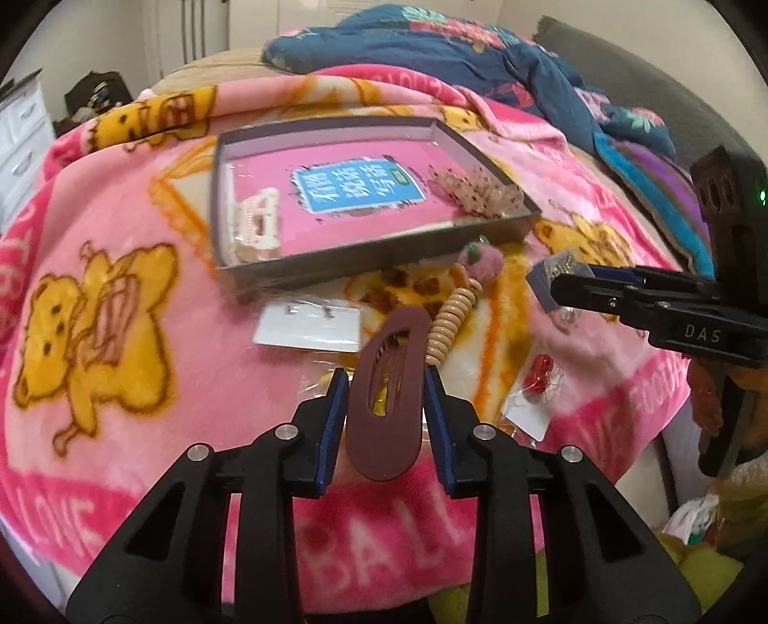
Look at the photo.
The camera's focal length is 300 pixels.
Prompt: Find the blue quilt. Give the pixel, then the depth in cm. Answer 'not visible' if you can't see it.
Response: (480,72), 48.9 cm

Prompt: Where in the image can you see the grey tray? Answer 'not visible' if you can't see it.
Response: (384,254)

Prompt: Give me a length estimate for the white earring card at pixel (307,324). Report lengths in cm. Answer 'not visible' if you can't see it.
Response: 6.6 cm

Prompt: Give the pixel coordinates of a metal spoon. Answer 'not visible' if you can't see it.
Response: not visible

Prompt: Find a maroon oval hair clip. Give the pixel, then the depth in cm. Answer 'not visible' if you can't see it.
Response: (384,456), 10.3 cm

